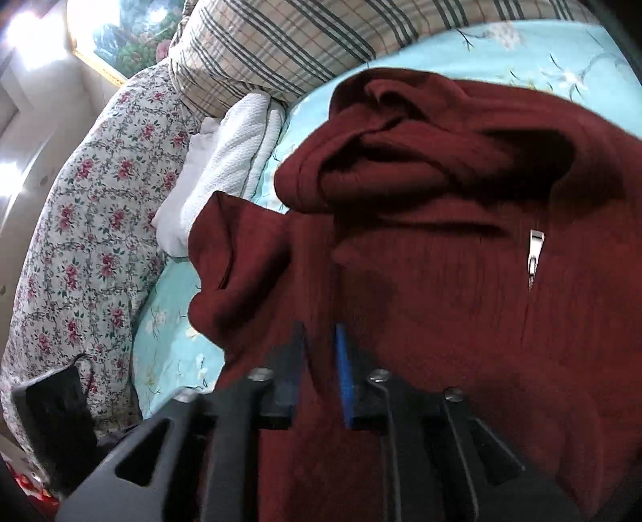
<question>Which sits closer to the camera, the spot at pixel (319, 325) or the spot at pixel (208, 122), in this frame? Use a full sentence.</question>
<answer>Between the spot at pixel (319, 325) and the spot at pixel (208, 122), the one more in the foreground is the spot at pixel (319, 325).</answer>
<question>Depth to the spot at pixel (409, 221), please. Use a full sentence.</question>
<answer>The distance between the lens and the spot at pixel (409, 221) is 15.1 cm.</answer>
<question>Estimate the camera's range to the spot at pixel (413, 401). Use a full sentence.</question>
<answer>In this image, the depth of the spot at pixel (413, 401) is roughly 6.7 cm.</answer>
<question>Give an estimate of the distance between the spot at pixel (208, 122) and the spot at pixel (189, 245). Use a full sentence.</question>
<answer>Measured in 3D, the distance from the spot at pixel (208, 122) to the spot at pixel (189, 245) is 37.8 cm.</answer>
